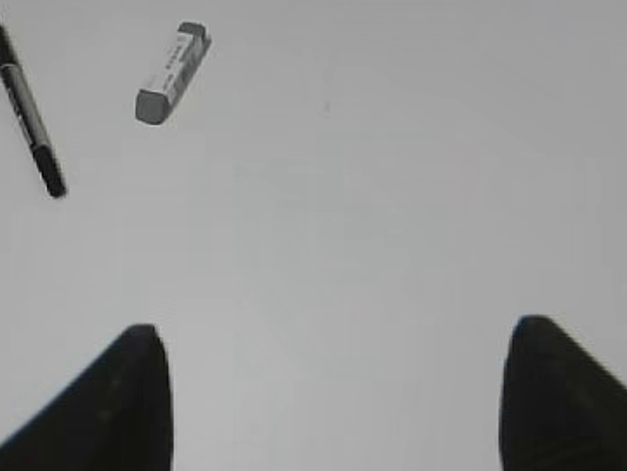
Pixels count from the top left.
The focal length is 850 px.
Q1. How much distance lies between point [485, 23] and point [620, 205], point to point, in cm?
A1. Around 13.3 cm.

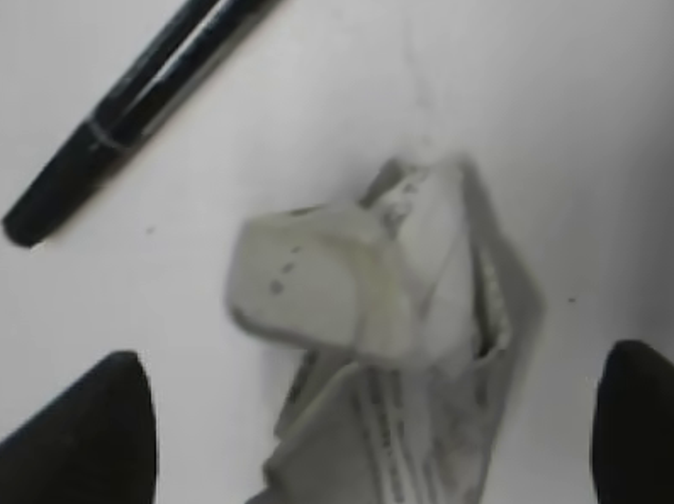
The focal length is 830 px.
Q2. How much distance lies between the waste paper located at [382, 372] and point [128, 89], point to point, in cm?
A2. Around 6.1 cm.

